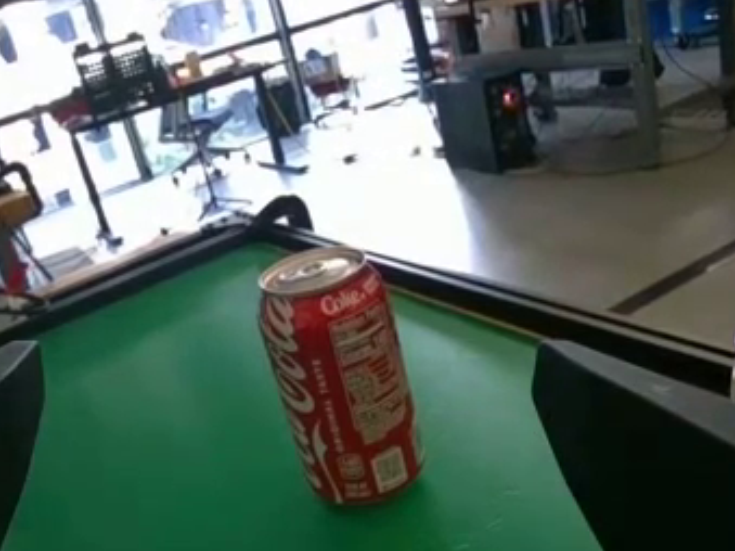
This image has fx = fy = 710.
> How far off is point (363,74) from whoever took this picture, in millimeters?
4837 mm
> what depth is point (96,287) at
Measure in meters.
0.706 m
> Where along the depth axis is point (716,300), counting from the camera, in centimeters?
205.4 cm
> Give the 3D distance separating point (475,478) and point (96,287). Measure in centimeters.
49.2 cm
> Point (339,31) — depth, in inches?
185.5 in
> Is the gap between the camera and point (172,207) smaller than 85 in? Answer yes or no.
No
